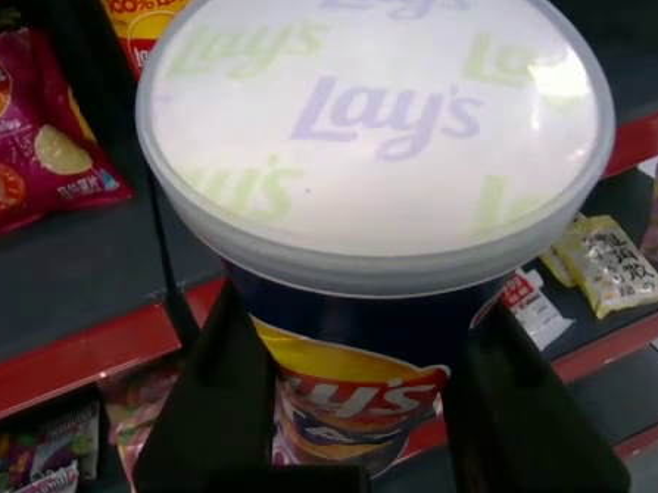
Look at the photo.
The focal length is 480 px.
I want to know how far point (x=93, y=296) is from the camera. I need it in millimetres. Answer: 374 millimetres
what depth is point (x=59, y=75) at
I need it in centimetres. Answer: 47.7 centimetres
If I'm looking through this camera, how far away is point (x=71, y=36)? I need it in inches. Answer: 19.6 inches
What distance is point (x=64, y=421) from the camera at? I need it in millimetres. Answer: 749 millimetres
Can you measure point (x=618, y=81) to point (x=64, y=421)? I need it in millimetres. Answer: 874 millimetres
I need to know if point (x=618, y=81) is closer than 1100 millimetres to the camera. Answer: yes
